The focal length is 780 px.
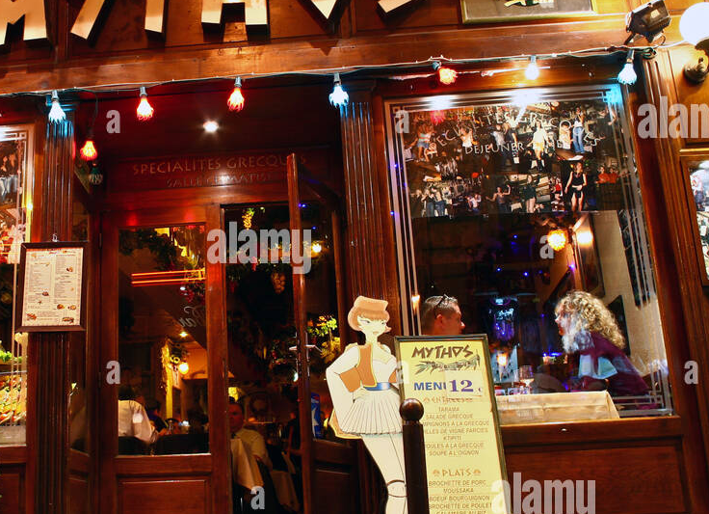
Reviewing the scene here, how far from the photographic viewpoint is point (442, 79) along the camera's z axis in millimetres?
6575

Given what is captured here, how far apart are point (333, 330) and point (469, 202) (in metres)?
1.62

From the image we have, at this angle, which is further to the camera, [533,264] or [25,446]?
[533,264]

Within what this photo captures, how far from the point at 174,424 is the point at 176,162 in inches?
100

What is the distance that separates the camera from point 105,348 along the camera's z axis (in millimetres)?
7038

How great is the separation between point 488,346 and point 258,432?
12.7 ft

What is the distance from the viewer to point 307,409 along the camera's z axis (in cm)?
569

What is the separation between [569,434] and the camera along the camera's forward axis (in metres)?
5.88

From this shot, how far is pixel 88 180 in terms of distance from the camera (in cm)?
715

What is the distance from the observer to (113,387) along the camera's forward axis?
6.90 meters

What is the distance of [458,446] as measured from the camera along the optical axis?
5.10 metres

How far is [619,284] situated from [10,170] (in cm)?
523

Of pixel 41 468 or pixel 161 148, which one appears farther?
pixel 161 148

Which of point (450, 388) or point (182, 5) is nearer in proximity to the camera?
point (450, 388)

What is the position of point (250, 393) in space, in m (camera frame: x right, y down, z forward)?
(-1.32, 1.75, 9.76)

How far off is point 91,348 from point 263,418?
3181 millimetres

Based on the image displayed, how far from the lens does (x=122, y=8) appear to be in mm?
6773

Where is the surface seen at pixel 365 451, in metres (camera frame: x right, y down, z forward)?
(0.08, 1.47, 5.84)

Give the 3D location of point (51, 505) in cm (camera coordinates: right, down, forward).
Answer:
(-232, 191, 566)

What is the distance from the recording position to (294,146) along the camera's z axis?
7.57m

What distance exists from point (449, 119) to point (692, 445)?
124 inches
